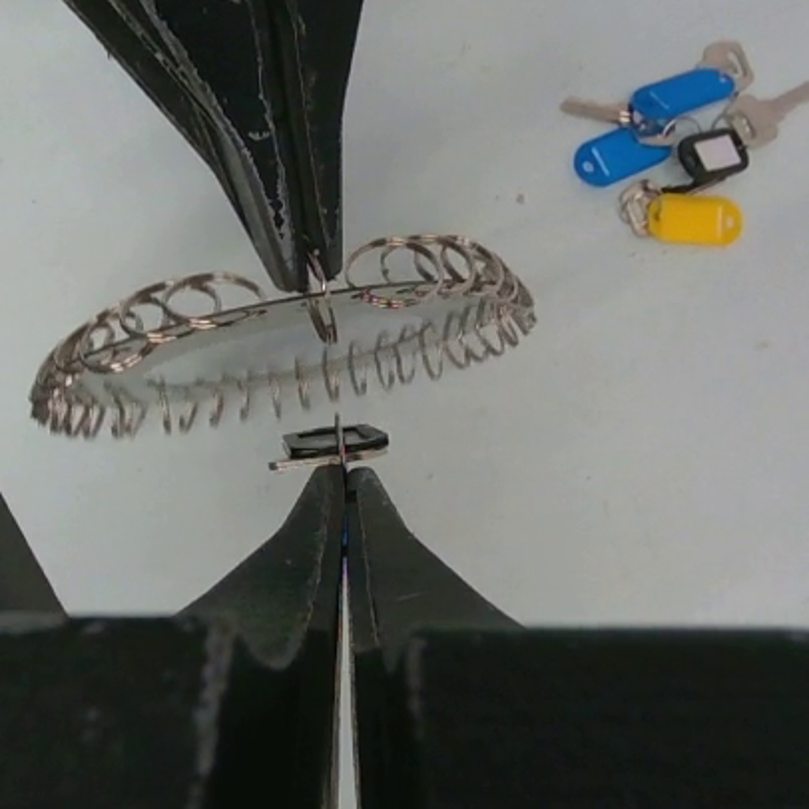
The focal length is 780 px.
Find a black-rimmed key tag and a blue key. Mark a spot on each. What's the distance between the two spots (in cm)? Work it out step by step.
Black-rimmed key tag: pixel (712, 156), depth ≈ 34.3 cm
Blue key: pixel (614, 156), depth ≈ 34.0 cm
Offset across the image ≈ 4.4 cm
Depth offset = 34.3 - 34.0 = 0.3 cm
Total distance = √(offset across the image² + depth offset²) = √(4.4² + 0.3²) = 4.4 cm
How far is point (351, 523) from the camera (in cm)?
11.1
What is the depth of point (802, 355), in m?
0.360
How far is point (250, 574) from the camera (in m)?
0.092
